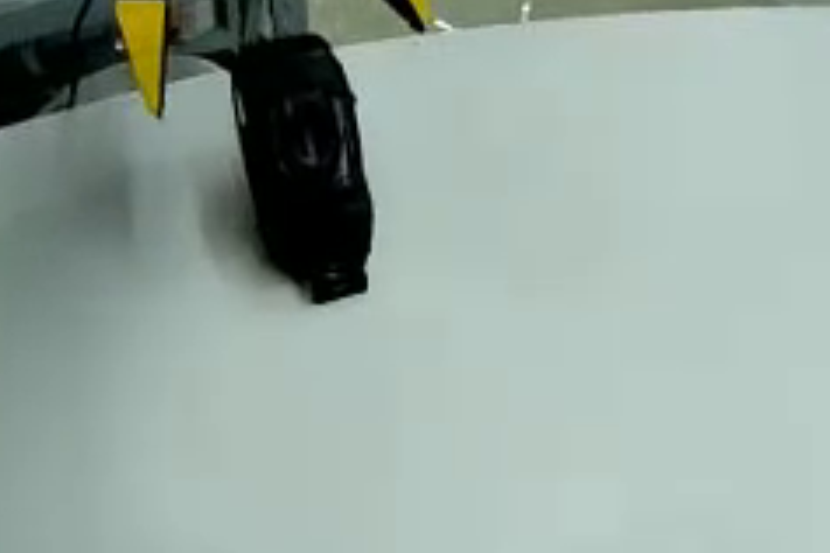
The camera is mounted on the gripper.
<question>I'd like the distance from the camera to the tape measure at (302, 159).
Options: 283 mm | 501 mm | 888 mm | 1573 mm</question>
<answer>283 mm</answer>
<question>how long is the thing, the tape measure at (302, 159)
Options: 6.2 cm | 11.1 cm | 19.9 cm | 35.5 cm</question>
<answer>11.1 cm</answer>
